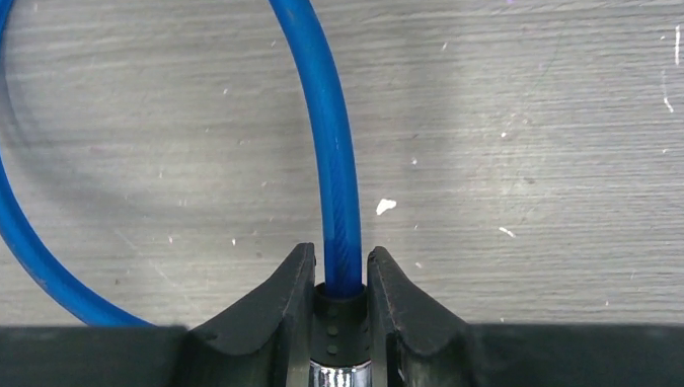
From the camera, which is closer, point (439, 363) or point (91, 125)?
point (439, 363)

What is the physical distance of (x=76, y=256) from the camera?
0.24 m

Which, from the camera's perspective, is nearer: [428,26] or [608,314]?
[428,26]

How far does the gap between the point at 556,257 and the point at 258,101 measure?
17.3cm

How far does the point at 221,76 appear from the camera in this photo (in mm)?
213

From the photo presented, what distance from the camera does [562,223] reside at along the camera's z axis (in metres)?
0.22

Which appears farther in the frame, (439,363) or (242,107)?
(242,107)

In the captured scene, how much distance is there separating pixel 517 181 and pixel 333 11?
121 millimetres

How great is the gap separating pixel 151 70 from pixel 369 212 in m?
0.13

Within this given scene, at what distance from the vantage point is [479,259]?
0.754 ft

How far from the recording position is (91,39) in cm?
21.2

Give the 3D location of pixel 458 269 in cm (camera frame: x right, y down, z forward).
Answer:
(6.2, 4.1, 23.2)

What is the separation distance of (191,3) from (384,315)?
179 mm

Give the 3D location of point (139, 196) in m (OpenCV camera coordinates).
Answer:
(-0.106, 0.001, 0.231)

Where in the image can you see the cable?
(337, 178)

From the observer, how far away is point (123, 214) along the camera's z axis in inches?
9.22

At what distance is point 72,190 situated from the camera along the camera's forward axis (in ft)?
0.76

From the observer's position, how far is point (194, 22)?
20.7 cm
